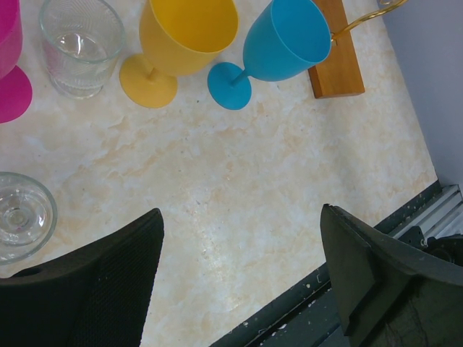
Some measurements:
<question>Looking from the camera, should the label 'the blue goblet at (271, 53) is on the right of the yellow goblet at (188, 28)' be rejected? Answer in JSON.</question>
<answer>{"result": "no"}</answer>
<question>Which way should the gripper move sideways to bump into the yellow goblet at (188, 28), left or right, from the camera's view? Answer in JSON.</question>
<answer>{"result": "left"}</answer>
